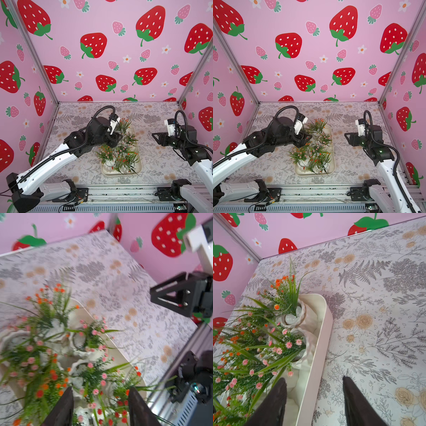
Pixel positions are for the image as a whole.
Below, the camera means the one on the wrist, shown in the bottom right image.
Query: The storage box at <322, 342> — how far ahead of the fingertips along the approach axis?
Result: 16.7 cm ahead.
